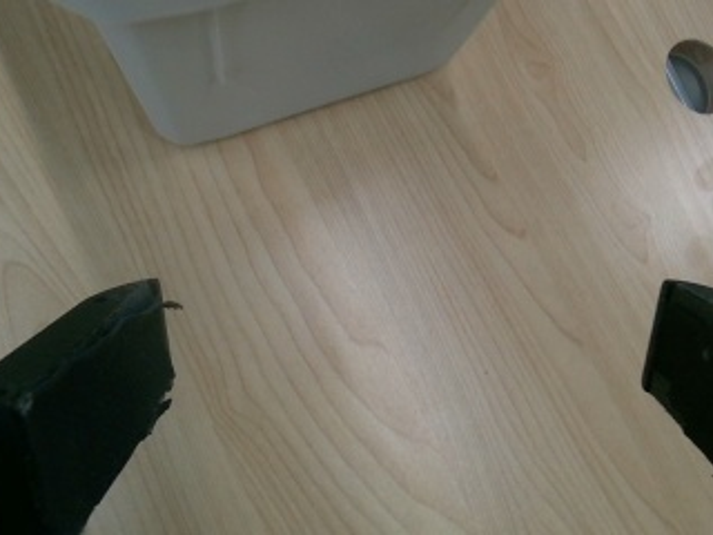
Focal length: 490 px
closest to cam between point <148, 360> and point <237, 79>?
point <148, 360>
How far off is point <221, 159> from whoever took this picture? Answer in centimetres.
23.0 cm
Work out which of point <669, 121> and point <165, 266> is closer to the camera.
point <165, 266>
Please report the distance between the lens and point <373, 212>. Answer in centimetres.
24.1 cm
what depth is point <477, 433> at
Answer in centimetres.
23.6 cm
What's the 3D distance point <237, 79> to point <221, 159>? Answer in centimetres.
6.2 cm
